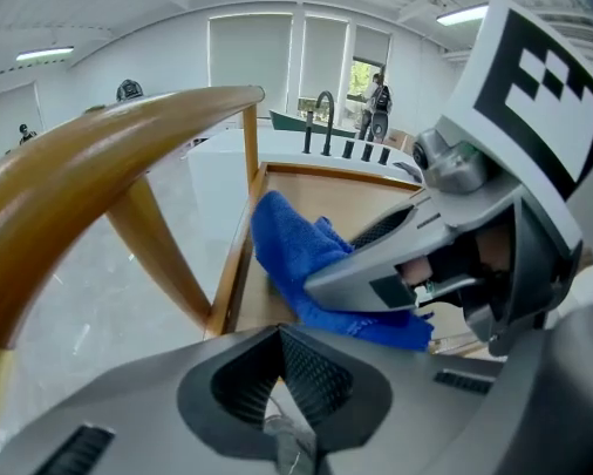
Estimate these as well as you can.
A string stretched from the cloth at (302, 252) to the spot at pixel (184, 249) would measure 114.2 cm.
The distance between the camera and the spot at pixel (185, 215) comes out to 126.1 cm.
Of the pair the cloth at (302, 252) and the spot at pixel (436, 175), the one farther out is the cloth at (302, 252).
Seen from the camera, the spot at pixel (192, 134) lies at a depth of 7.1 cm.
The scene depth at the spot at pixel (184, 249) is 100.5 cm.
